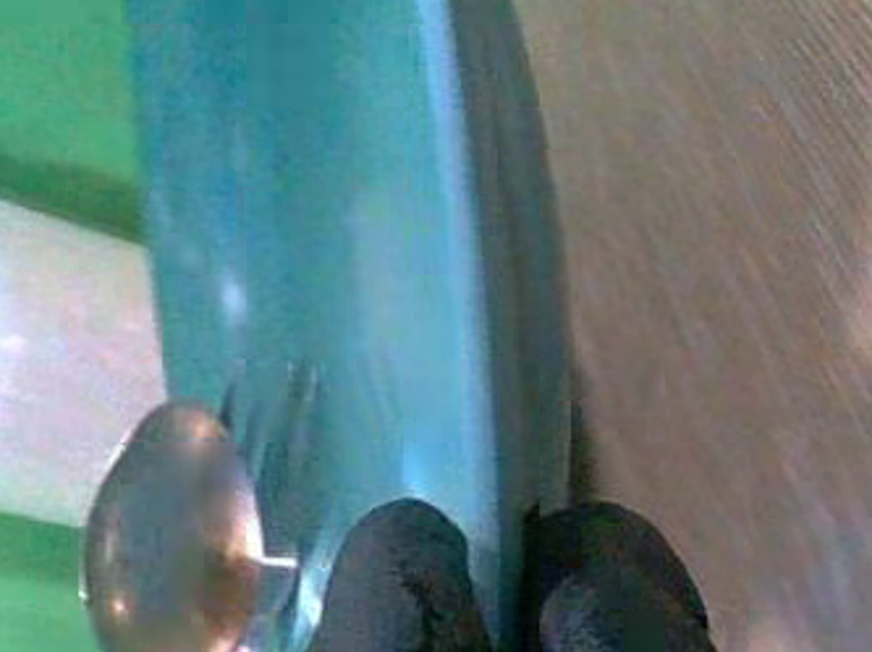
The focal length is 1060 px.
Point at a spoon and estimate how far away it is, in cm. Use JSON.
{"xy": [171, 543], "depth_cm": 21.7}
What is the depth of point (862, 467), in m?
0.125
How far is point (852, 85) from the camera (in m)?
0.138
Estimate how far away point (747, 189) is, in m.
0.153
